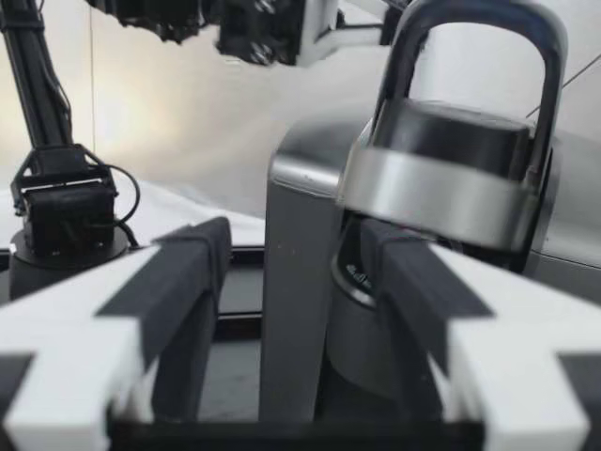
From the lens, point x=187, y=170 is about 40.4 in away.
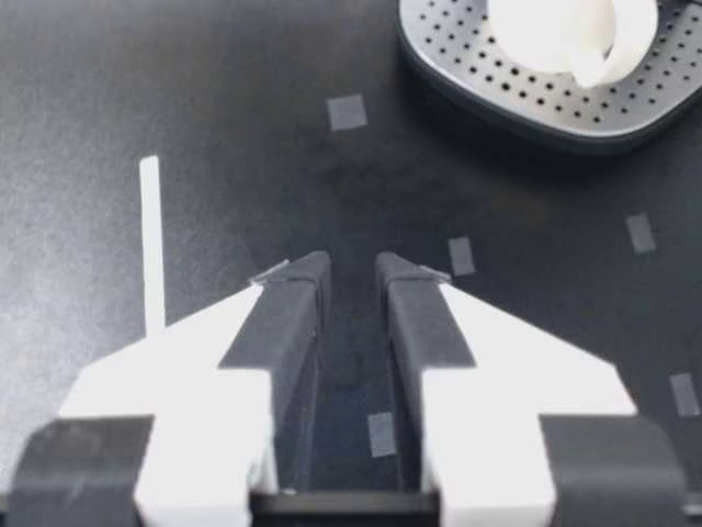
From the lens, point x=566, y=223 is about 13.7 in away.
